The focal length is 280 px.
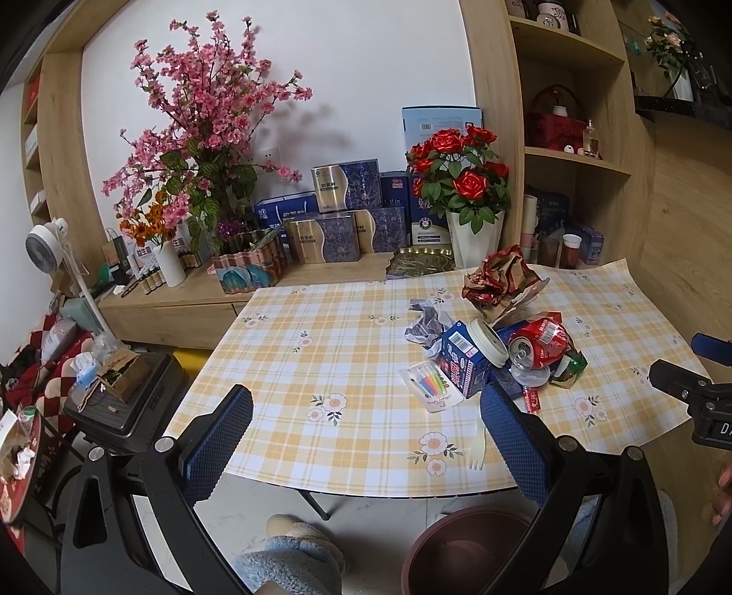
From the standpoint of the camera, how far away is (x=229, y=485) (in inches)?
29.30

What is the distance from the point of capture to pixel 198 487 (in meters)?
0.061

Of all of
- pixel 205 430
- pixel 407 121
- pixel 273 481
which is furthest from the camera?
pixel 407 121

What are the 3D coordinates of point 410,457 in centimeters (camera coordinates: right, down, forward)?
(6.4, 21.0, 34.4)

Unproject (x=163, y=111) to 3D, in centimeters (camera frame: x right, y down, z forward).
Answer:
(-63.5, -61.1, 55.7)

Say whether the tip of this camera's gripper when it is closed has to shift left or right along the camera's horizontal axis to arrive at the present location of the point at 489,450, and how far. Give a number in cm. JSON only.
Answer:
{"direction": "right", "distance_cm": 17.7}

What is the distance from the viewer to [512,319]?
1.557ft

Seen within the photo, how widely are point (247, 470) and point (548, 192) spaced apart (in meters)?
1.222

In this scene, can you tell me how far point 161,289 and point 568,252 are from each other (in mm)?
1615

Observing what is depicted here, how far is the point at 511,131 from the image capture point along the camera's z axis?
552 mm

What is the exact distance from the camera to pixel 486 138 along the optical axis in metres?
0.572

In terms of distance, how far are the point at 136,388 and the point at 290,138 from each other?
3.632 ft

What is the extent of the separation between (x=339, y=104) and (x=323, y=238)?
1.686 ft

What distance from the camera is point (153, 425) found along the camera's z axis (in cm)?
74.7

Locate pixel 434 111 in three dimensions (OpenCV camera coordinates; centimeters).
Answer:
(23.0, -62.9, 74.4)

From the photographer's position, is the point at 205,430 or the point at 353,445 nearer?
the point at 205,430

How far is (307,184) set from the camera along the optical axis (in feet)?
3.359

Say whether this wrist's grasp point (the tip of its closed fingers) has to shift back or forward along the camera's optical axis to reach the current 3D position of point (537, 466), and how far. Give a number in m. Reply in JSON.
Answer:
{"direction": "back", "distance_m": 0.068}

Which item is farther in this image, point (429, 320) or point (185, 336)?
point (185, 336)

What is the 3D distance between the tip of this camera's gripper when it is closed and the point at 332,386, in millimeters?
364

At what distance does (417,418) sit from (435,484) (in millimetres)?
113

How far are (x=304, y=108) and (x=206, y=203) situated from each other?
1.696 ft

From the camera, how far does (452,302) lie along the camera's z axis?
0.636 metres

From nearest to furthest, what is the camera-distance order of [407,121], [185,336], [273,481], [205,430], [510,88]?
[205,430] → [273,481] → [510,88] → [407,121] → [185,336]

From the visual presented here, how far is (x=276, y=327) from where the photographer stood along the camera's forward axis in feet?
2.091

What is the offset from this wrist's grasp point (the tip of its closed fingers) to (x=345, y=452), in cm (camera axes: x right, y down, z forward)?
(-2.7, 17.5, 23.2)

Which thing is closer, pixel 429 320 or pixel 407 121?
pixel 429 320
